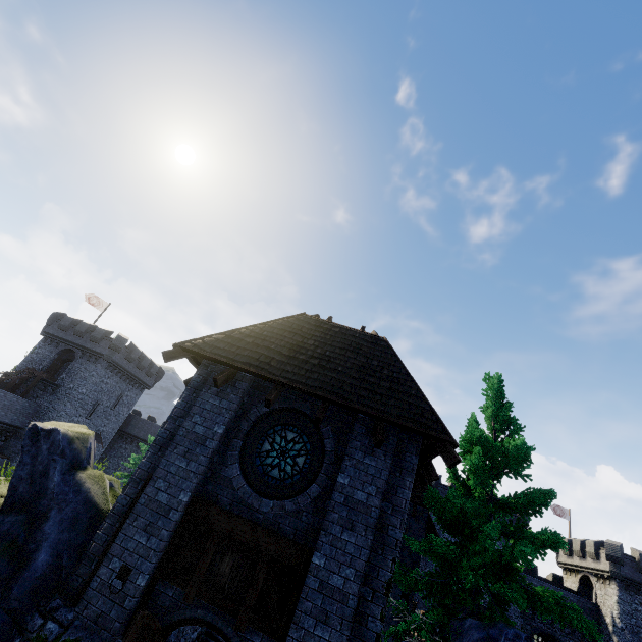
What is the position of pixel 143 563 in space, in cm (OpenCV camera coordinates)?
(-346, 475, 630)

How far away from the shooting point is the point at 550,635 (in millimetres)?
34981

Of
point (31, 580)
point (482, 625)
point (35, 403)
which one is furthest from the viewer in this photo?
point (35, 403)

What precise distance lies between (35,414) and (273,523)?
42.2 m

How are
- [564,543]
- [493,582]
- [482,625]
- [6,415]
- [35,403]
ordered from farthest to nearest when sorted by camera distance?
[35,403] > [6,415] > [564,543] > [493,582] > [482,625]

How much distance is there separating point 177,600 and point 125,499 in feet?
7.44

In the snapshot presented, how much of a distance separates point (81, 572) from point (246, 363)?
5187 mm

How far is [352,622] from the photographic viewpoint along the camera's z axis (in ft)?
18.9

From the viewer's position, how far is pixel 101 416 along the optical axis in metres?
40.5

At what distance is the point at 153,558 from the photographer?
249 inches

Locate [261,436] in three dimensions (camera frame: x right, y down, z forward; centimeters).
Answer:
(-146, 288, 797)

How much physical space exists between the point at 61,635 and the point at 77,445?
364cm

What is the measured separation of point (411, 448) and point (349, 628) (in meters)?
3.40

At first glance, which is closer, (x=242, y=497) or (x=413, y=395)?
(x=242, y=497)

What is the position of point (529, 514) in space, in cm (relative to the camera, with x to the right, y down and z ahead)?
(568, 531, 886)

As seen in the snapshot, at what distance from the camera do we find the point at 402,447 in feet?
24.4

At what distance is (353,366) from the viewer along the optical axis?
8.94 metres

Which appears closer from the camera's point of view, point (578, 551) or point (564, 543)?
point (564, 543)

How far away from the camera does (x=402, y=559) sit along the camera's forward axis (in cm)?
1579

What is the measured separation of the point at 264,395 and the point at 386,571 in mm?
4475

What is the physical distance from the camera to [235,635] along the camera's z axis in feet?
19.3

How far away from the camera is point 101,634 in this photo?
18.9 ft

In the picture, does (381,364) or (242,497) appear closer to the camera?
(242,497)
